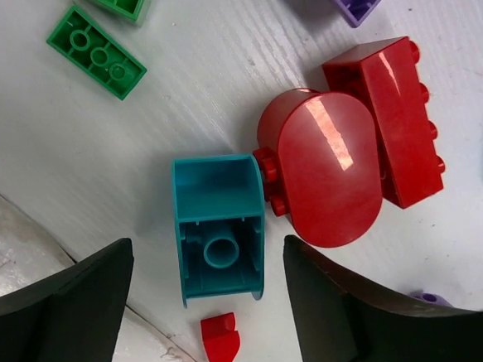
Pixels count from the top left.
How far does the red lego at (220, 337) sit to either side of the jaws (cm)? Digits only. Positive means right.
+0.6
